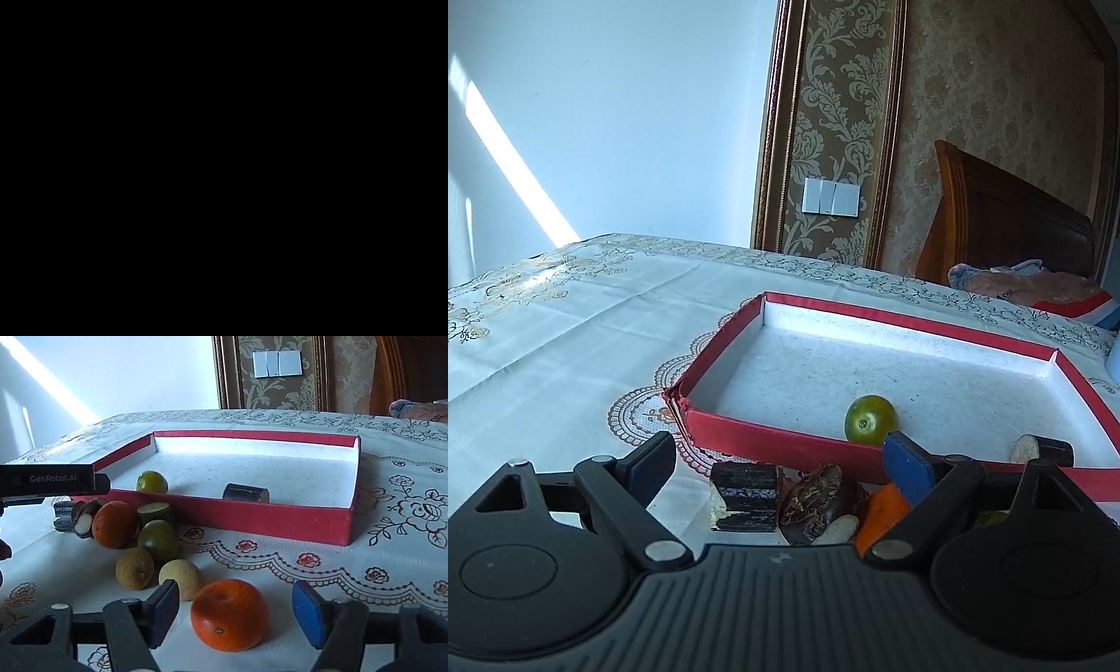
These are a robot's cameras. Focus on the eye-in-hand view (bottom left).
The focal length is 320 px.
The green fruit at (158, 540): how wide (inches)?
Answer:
Maybe 1.4 inches.
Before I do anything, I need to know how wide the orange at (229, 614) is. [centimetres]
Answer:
Probably around 4.3 centimetres.
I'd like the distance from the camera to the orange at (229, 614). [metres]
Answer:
Close to 0.159 metres.
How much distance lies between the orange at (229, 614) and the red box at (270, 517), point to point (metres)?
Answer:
About 0.112 metres, straight-line.
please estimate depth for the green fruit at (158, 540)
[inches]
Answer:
That's 9.4 inches.
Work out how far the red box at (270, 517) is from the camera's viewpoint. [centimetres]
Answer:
I'd say 25.6 centimetres.
